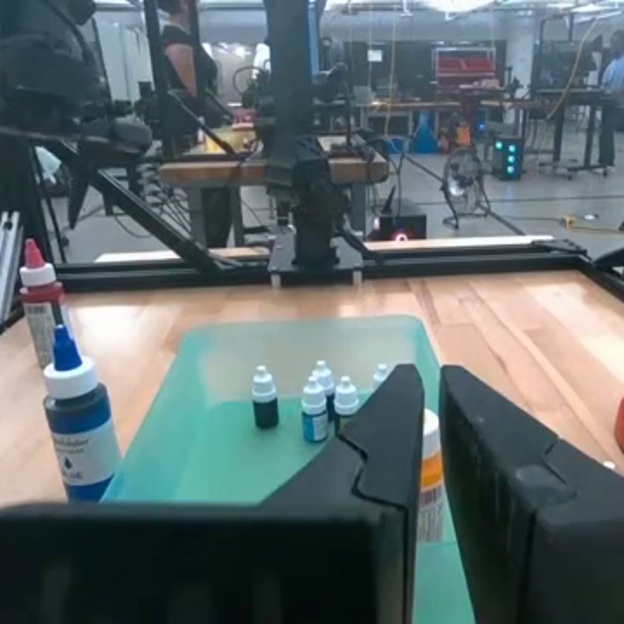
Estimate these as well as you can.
Straight-line range from the fingertips to the tall blue bottle at (75, 404): 236 millimetres.
Distance from the claw tips to the red-capped bottle at (40, 293) is estimated at 363 millimetres.
